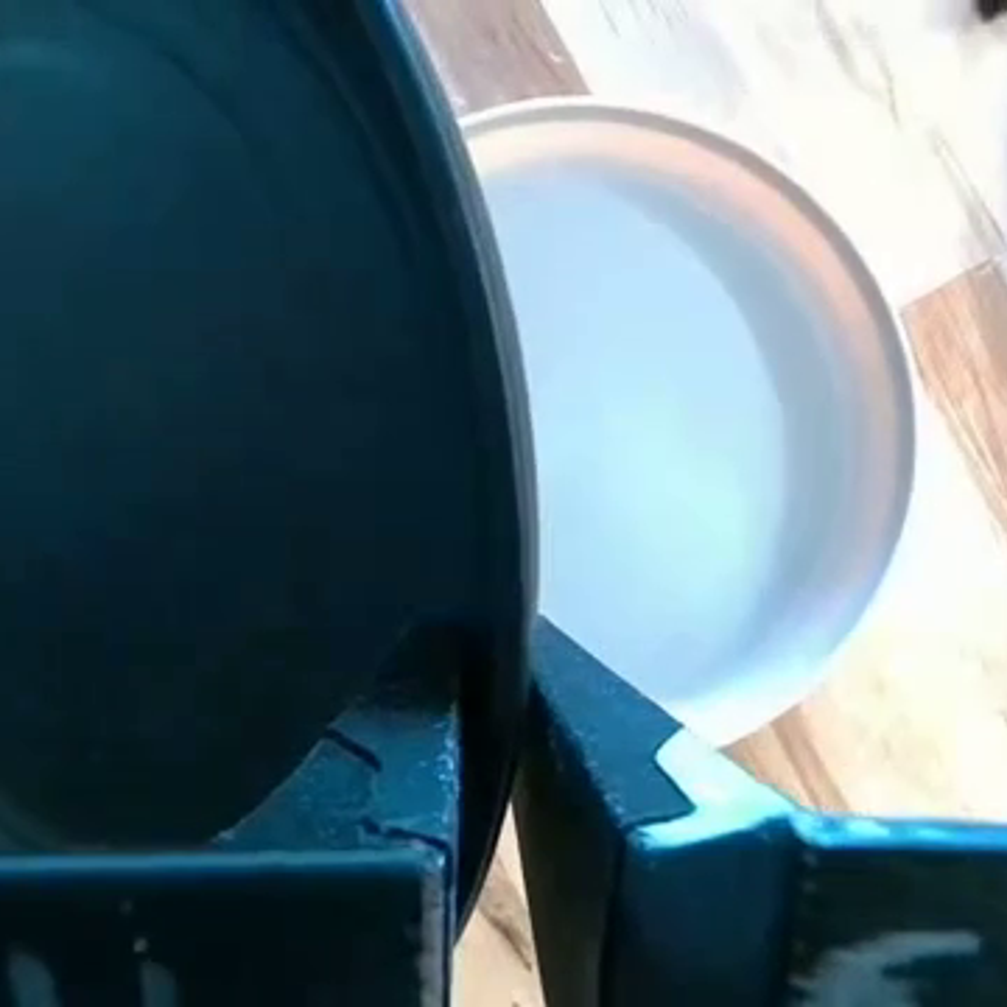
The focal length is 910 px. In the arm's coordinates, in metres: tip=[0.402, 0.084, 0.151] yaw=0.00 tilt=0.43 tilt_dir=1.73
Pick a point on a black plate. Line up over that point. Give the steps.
Black plate: pixel (60, 317)
Where the gripper would land: (467, 602)
Offset right in the picture: about -0.060 m
Offset up in the picture: about 0.047 m
Picture right, in the arm's axes = (cos(yaw), sin(yaw)) = (cos(0.00), sin(0.00)) = (1.000, 0.000)
Picture up, in the arm's axes = (-sin(yaw), cos(yaw)) = (0.000, 1.000)
Move = offset right * picture right + offset up * picture up = -0.060 * (1.000, 0.000) + 0.047 * (0.000, 1.000) = (-0.060, 0.047) m
Target = tip + move = (0.402, 0.084) + (-0.060, 0.047) = (0.342, 0.131) m
Length of the move = sqrt((-0.060)^2 + 0.047^2) = 0.076 m
Lined up already (within 0.02 m)? 0.076 >= 0.02, so no
